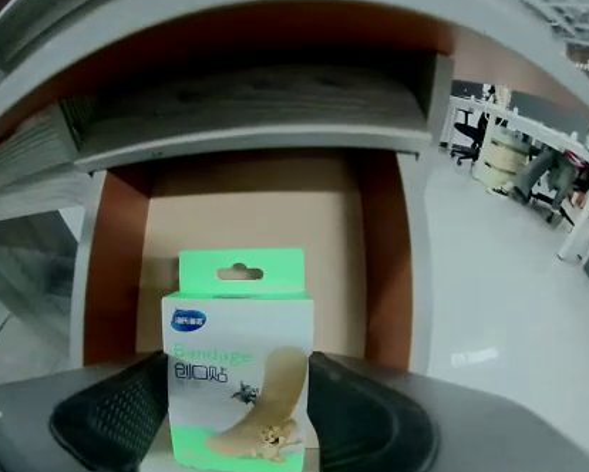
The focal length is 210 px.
Can you tell how far the open brown desk drawer seen at [381, 260] is from the camera?
about 141 mm

Say the depth of the spot at [207, 378].
about 77 mm

Give an estimate of the distance between the spot at [198, 430] and the open brown desk drawer seen at [381, 260].
about 143 mm

Range to the spot at [198, 430]?
about 73 mm

Range to the spot at [238, 376]?
about 80 mm

